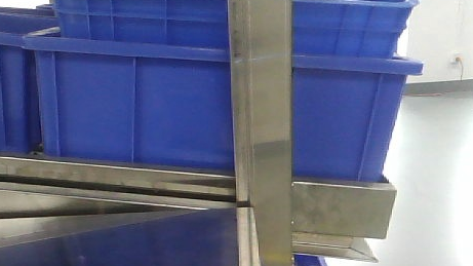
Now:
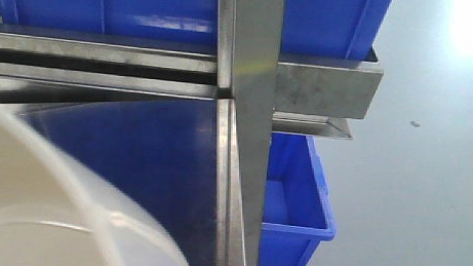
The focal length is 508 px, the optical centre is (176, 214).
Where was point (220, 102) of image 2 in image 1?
[239, 209]
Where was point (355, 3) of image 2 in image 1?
[358, 131]
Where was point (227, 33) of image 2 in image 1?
[242, 147]
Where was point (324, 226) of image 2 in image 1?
out of view
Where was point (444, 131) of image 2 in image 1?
out of view
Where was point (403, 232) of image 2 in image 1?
out of view
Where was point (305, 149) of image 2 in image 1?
out of view
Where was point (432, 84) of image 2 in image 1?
out of view
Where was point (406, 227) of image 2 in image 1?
out of view
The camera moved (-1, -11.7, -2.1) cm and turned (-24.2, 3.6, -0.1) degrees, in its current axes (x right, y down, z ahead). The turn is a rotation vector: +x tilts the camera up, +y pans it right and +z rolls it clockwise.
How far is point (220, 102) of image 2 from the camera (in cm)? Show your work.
Same point in image 1: (239, 209)
Lens distortion: small
With the camera's turn undone = (239, 209) rotated by (24.2, -3.6, 0.1) degrees = (211, -20)
Disparity in y = -20 − 102 = -122 px
Pixels from centre = -20 − 214 = -234 px
Depth = (focal length × move down − pixels from centre × move ahead) ÷ disparity = (508 × (-11.7) − (-234) × (-2.1)) ÷ (-122) = (-5943.6 − 491.4) ÷ (-122) = -6435 ÷ (-122) = 52.7 cm
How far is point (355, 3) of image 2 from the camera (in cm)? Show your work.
Same point in image 1: (358, 131)
Lens distortion: small
With the camera's turn undone = (358, 131) rotated by (24.2, -3.6, 0.1) degrees = (352, -116)
Disparity in y = -116 − 3 = -119 px
Pixels from centre = -116 − 214 = -330 px
Depth = (focal length × move down − pixels from centre × move ahead) ÷ disparity = (508 × (-11.7) − (-330) × (-2.1)) ÷ (-119) = (-5943.6 − 693) ÷ (-119) = -6636.6 ÷ (-119) = 55.8 cm
